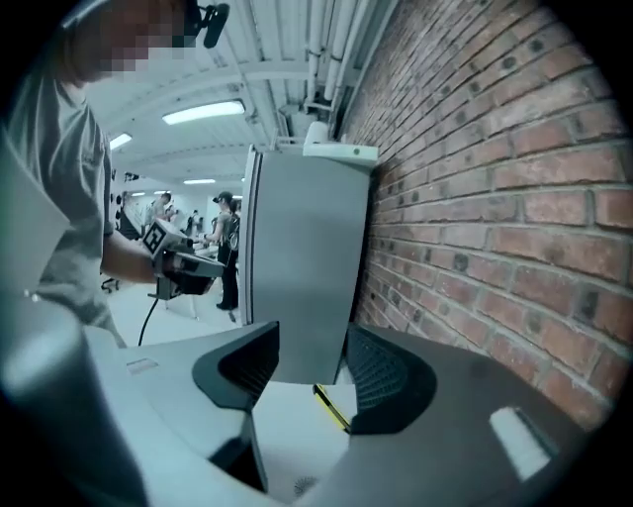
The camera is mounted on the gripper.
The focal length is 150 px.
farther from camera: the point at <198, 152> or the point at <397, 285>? the point at <198, 152>
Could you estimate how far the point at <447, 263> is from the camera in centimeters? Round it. 29 centimeters or so.
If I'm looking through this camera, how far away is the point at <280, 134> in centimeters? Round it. That's 222 centimeters.
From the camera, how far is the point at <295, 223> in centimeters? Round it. I'd estimate 62 centimeters.
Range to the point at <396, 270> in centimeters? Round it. Around 51 centimeters.
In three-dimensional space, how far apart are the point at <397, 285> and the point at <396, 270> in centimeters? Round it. ~5 centimeters
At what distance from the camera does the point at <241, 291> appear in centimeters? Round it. Its depth is about 63 centimeters.
